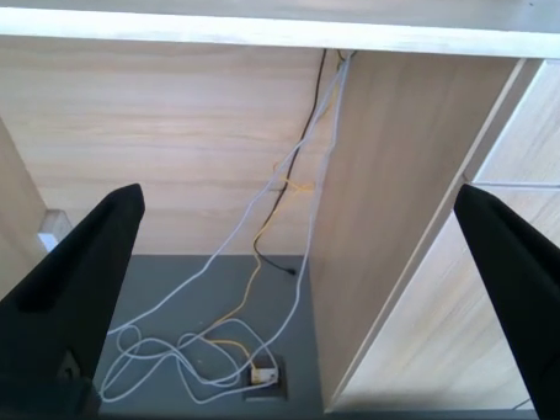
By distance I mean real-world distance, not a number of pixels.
Operator: How far from pixel (553, 116) is pixel (239, 339)? Answer in a sentence.
Robot: My estimate is 94.8 cm.
Operator: Who is nearer to the camera, pixel (107, 373) or pixel (104, 100)? Tell me briefly.
Robot: Should be pixel (104, 100).
Operator: What is the distance between the camera and pixel (6, 182)? Answer in a sentence.
Robot: It's roughly 92.4 cm from the lens.
Operator: Compute the depth of pixel (506, 185) in camera coordinates. Tell me briefly.
Robot: Maybe 38.6 cm.
Operator: Could you check if pixel (239, 339) is closer to the camera than 70 cm? True or false?
Robot: false
Operator: What's the range from the camera to pixel (212, 166)? Answer in a sentence.
Robot: It's 101.7 cm away.
